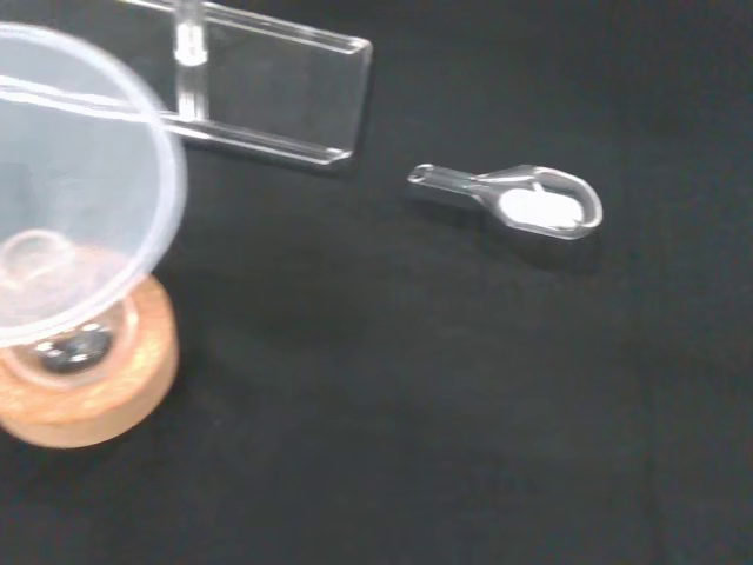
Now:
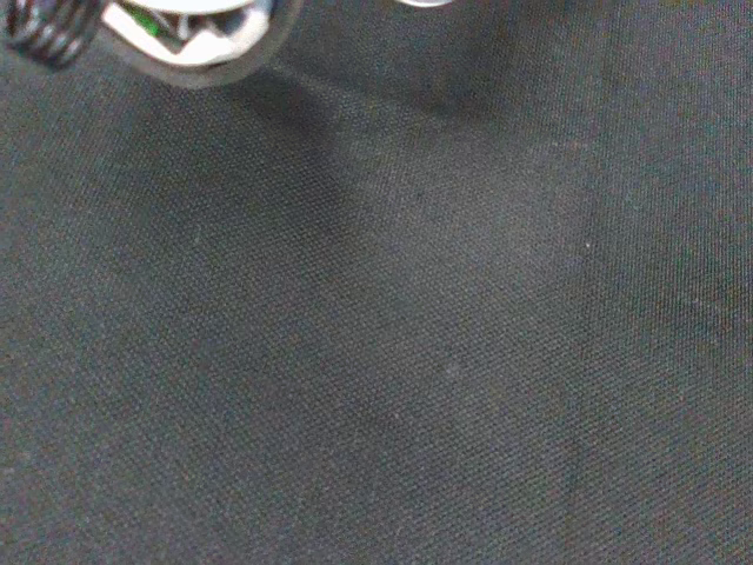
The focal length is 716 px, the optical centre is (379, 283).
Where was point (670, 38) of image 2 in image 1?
[658, 232]
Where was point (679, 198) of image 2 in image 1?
[671, 290]
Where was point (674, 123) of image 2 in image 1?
[665, 264]
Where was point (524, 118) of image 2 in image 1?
[613, 267]
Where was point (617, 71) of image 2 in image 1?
[641, 246]
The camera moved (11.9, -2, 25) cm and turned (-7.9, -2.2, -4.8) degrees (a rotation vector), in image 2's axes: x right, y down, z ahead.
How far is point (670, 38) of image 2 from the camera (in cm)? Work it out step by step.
Same point in image 1: (658, 232)
Lens distortion: small
Corrected for the turn = (658, 232) rotated by (7.9, 2.2, 4.8) degrees = (703, 155)
Parallax in y = 155 - 38 = 117 px
Pixels from centre = 155 - 283 = -128 px
Depth = (focal length · move down - pixels from centre · move ahead) / parallax = (716 · (-2) - (-128) · 25) / 117 = (-1432 - (-3200)) / 117 = 1768 / 117 = 15.1 cm
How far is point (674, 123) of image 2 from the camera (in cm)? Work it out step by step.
Same point in image 1: (665, 264)
Lens distortion: small
Corrected for the turn = (665, 264) rotated by (7.9, 2.2, 4.8) degrees = (706, 189)
Parallax in y = 189 - 123 = 66 px
Pixels from centre = 189 - 283 = -94 px
Depth = (focal length · move down - pixels from centre · move ahead) / parallax = (716 · (-2) - (-94) · 25) / 66 = (-1432 - (-2350)) / 66 = 918 / 66 = 13.9 cm
